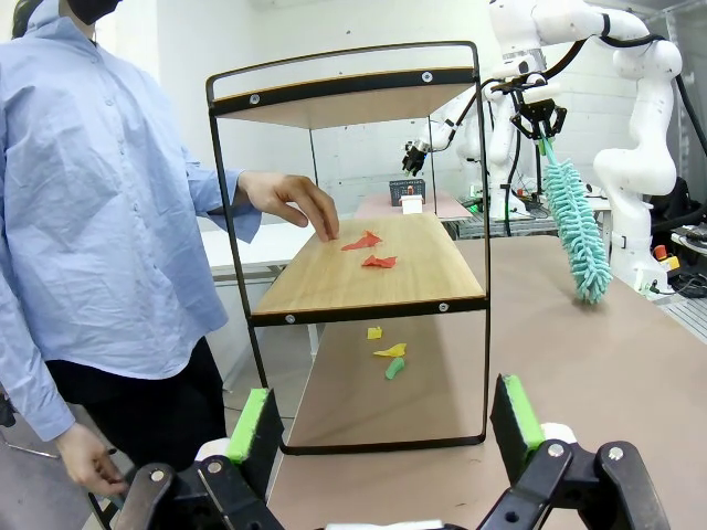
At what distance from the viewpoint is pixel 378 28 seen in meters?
2.934

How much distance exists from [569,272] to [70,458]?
93.6cm

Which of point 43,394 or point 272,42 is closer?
point 43,394

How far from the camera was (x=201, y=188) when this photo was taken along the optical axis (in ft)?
1.937

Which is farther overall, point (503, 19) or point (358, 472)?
point (503, 19)

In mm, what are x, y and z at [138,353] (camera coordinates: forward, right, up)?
(476, -301, -92)

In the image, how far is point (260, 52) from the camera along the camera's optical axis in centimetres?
294.2

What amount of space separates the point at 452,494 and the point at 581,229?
47.6 cm

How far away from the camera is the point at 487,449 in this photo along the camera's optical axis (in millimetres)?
355

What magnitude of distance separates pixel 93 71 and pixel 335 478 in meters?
0.585

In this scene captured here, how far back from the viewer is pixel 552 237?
1046 mm

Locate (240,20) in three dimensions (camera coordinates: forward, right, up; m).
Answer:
(2.476, -0.925, 2.022)

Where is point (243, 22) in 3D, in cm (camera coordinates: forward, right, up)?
(254.6, -92.1, 205.1)

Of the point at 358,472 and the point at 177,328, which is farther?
the point at 177,328

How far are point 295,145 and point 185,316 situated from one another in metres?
3.003

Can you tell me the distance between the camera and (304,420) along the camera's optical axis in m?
0.441

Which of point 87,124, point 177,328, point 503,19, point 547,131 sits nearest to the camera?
point 87,124

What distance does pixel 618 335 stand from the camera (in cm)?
50.9

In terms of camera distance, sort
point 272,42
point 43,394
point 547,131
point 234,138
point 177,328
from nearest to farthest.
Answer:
point 43,394 < point 177,328 < point 547,131 < point 234,138 < point 272,42

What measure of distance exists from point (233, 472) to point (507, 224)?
6.395 ft

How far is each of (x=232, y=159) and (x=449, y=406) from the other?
2.455m

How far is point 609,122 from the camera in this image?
309.0 cm

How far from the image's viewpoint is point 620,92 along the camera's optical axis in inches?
117.27
